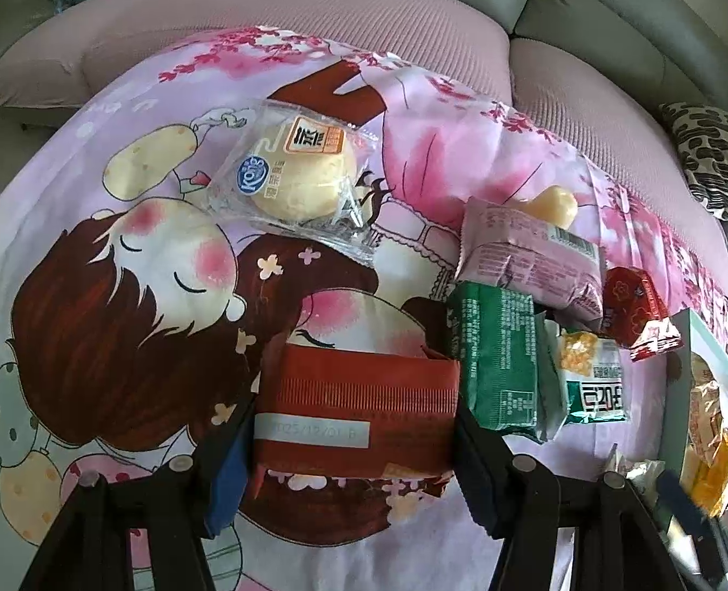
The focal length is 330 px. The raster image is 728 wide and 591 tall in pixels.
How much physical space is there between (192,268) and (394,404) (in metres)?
0.120

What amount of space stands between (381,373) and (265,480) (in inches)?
3.04

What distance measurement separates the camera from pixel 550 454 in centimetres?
14.9

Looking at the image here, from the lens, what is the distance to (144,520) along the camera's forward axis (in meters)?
0.052

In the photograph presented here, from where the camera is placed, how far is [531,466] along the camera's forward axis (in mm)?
68

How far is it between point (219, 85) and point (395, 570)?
0.336 metres

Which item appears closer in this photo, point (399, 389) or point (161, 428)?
point (399, 389)

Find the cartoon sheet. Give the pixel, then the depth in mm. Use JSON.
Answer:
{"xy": [80, 266], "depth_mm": 133}

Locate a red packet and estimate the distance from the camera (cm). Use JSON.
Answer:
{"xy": [355, 407], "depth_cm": 9.2}

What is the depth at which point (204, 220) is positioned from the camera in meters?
0.160

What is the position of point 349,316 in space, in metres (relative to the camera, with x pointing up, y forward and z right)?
(-0.010, 0.160, -0.007)

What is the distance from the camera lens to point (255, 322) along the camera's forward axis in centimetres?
15.0

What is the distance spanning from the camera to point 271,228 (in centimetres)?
16.8

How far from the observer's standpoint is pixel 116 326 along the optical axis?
0.424ft

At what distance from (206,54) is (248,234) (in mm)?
228

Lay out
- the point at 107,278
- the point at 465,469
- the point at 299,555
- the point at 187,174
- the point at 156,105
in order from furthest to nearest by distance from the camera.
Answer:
the point at 156,105
the point at 187,174
the point at 107,278
the point at 299,555
the point at 465,469

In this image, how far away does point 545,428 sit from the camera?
0.138 m

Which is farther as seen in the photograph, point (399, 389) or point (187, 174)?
point (187, 174)

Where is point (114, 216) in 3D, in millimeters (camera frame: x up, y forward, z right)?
(48, 149, -143)
